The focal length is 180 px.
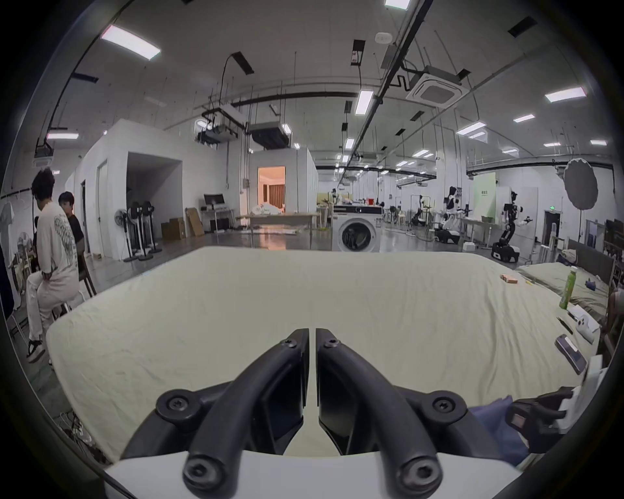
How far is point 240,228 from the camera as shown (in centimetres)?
615.8

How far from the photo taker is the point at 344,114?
681.9 centimetres

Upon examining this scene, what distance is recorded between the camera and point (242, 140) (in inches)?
225.69

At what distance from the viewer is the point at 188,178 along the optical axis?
445.7cm

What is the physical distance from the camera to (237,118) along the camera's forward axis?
3.96m

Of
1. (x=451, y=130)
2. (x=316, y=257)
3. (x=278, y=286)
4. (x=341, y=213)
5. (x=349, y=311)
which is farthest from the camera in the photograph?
(x=451, y=130)

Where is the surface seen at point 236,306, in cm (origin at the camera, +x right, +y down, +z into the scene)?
(-21.2, 15.7, 47.1)

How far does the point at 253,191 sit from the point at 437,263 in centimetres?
714.6

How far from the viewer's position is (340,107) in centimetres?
623.9

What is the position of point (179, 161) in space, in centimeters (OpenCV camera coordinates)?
(-383.6, -255.4, 400.9)

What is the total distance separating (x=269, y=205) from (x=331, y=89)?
5.21m

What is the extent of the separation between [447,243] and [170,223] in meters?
7.79

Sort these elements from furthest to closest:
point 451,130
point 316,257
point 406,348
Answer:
point 451,130, point 316,257, point 406,348

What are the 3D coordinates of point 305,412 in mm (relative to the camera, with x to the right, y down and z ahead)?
(-10, 236, 198)

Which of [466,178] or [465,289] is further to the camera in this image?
[466,178]

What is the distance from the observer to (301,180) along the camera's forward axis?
663.8 centimetres

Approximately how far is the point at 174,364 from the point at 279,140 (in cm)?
678.7

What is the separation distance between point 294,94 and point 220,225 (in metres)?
4.55

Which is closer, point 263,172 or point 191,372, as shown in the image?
point 191,372

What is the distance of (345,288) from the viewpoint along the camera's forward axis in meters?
0.60

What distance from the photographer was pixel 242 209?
6.49 m

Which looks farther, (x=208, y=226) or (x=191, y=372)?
(x=208, y=226)

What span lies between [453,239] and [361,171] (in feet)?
16.58
